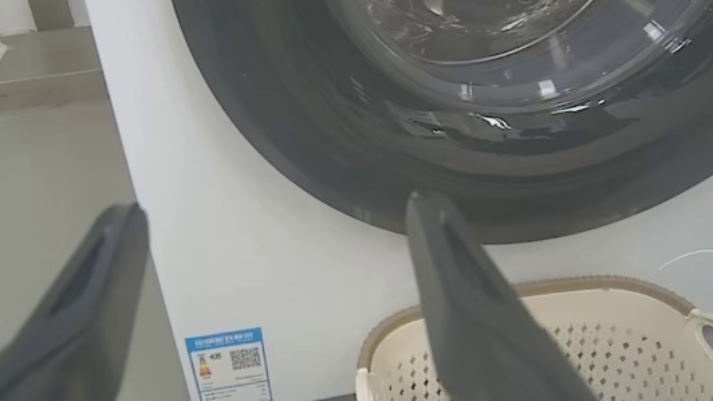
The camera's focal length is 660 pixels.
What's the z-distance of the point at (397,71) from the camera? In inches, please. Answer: 18.3 inches
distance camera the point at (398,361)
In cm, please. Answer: 57.4 centimetres
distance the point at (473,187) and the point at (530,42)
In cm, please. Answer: 12.2 centimetres
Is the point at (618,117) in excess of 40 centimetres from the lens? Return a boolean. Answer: True
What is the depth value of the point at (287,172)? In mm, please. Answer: 444 millimetres
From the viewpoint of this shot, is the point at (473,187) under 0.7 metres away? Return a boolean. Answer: True
